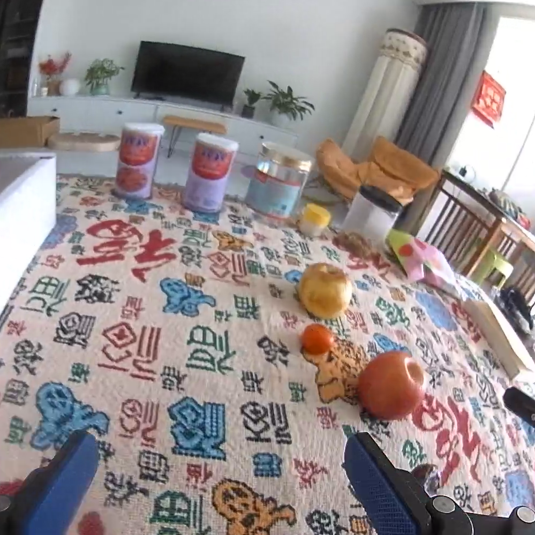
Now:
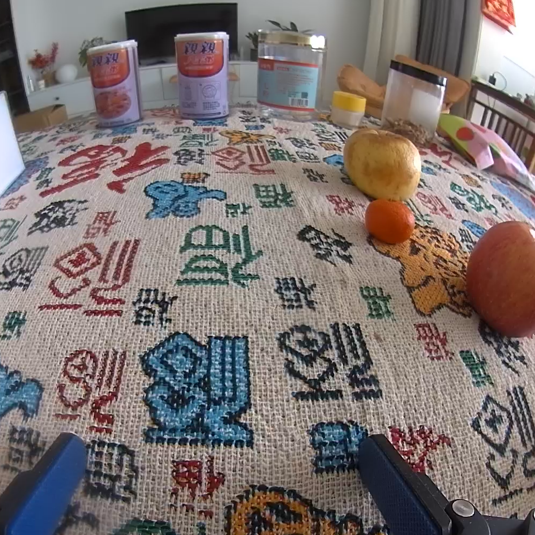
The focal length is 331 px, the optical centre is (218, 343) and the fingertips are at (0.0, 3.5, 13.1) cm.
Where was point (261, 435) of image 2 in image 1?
[229, 455]
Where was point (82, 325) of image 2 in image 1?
[130, 383]
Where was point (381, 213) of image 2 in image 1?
[311, 334]
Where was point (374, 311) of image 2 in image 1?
[294, 397]
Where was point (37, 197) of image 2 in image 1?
[75, 263]
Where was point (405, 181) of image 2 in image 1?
[336, 309]
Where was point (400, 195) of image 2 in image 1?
[332, 315]
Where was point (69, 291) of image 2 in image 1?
[118, 357]
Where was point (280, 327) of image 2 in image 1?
[242, 401]
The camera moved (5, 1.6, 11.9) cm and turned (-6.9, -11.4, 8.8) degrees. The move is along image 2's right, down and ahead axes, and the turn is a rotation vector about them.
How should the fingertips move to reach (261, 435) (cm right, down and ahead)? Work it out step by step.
Match in image 1: (229, 455)
Lens distortion: small
Corrected for the turn = (229, 455) rotated by (6.9, 11.4, -8.8) degrees = (309, 407)
Parallax in x = 309 - 261 = 48 px
Pixels from centre = 309 - 218 = 91 px
Depth = (focal length × move right - pixels from centre × move ahead) / parallax = (331 × 5 - 91 × 11.9) / 48 = (1655 - 1082.9) / 48 = 572.1 / 48 = 11.9 cm
Right of the camera = (x - centre x) × depth / focal length = (261 - 218) × 11.9 / 331 = 1.5 cm
Down from the camera = (y - centre y) × depth / focal length = (435 - 343) × 11.9 / 331 = 3.3 cm
From the fingertips = (right, down, depth) - fingertips = (1.5, 3.3, 11.9) - (0.0, 3.5, 13.1) = (1.5, -0.2, -1.2) cm
Between the fingers? yes
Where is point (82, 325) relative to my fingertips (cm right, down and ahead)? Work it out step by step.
Match in image 1: (130, 383)
Lens distortion: small
Corrected for the turn = (130, 383) rotated by (6.9, 11.4, -8.8) degrees = (202, 350)
Parallax in x = 202 - 82 = 120 px
Pixels from centre = 202 - 218 = -16 px
Depth = (focal length × move right - pixels from centre × move ahead) / parallax = (331 × 5 - (-16) × 11.9) / 120 = (1655 - (-190.4)) / 120 = 1845.4 / 120 = 15.4 cm
Right of the camera ≈ -6.8 cm
Down from the camera ≈ -0.9 cm
From the fingertips = (right, down, depth) - fingertips = (-6.8, -0.9, 15.4) - (0.0, 3.5, 13.1) = (-6.8, -4.4, 2.3) cm
Between the fingers? no
